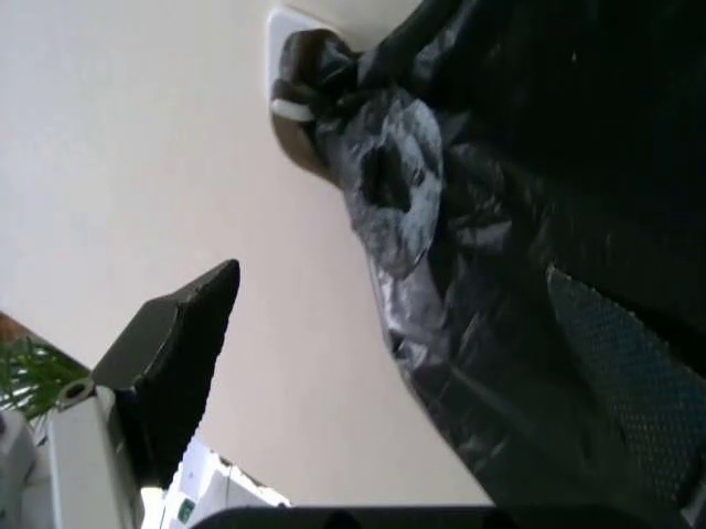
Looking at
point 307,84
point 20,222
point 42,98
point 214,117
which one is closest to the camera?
point 307,84

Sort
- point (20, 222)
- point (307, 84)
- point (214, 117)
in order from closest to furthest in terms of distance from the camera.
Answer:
point (307, 84) → point (214, 117) → point (20, 222)

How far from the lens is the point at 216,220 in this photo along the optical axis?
1.062 ft

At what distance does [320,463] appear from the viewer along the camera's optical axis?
49.2cm

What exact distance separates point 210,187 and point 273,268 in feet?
0.246

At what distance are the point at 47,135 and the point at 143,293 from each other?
0.158 metres

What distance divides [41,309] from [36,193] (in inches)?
9.40

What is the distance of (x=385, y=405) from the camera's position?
0.367 metres

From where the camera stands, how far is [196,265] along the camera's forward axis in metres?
0.368

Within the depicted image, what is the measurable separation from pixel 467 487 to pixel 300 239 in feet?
0.881

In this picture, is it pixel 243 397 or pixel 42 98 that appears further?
pixel 243 397

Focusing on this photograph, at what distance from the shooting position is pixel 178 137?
0.956 feet

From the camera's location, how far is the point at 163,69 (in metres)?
0.264

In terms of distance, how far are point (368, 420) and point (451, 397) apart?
0.183 metres

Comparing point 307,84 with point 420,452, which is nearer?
point 307,84

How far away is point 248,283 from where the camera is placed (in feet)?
1.153

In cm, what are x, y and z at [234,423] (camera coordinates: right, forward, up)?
(-17.1, 53.1, -17.4)

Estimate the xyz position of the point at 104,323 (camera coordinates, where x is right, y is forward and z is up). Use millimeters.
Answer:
(-359, 520, -61)

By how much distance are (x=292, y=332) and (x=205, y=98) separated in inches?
7.17

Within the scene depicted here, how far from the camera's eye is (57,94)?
32.3 cm

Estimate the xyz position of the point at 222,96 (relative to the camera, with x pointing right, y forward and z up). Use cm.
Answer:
(-9.1, 25.5, 9.2)

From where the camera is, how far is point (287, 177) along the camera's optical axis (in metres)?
0.270

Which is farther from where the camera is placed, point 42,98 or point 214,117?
point 42,98
